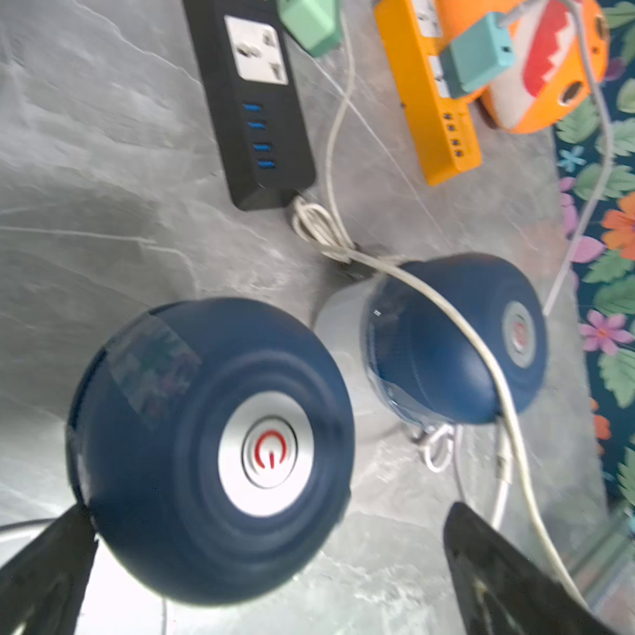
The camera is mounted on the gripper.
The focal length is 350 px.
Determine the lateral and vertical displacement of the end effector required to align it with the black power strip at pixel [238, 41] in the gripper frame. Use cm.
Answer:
2.1 left; 12.9 up
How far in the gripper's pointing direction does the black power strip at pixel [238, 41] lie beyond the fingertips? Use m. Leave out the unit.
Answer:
0.185
